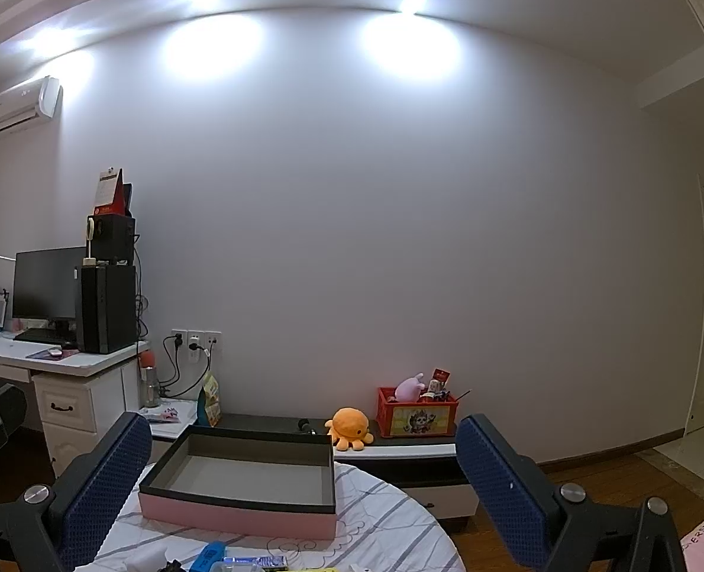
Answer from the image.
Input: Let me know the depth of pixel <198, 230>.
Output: Approximately 1.54 m.
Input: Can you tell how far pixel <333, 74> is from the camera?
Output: The camera is 1.60 m from pixel <333, 74>.
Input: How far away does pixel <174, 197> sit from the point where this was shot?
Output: Its depth is about 1.53 m.
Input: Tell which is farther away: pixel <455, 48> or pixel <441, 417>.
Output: Pixel <455, 48> is further.
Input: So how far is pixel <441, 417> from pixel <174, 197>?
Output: Around 1.55 m, point to point.
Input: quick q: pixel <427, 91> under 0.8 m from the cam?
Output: nope
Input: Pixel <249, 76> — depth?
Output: The camera is 1.56 m from pixel <249, 76>.
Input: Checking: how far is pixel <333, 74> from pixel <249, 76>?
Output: The distance is about 0.41 m.
